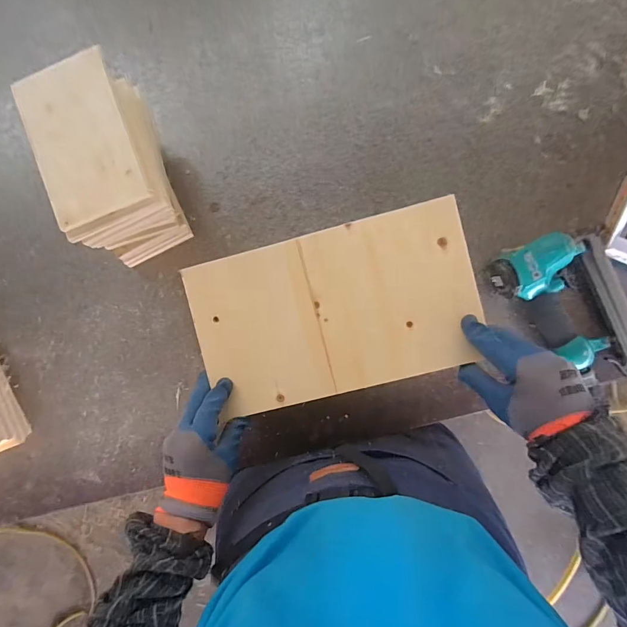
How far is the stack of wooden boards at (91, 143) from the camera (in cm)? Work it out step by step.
Opposite edges: (63, 59), (137, 266)
Physical size ≈ 30.5 cm
Size in pixels = sqrt((137 - 63)^2 + (266 - 59)^2) = 220 px
Focal length ≈ 370 px
Depth = focal length * physical size / size in pixels = 370 * 30.5 / 220 = 51.3 cm
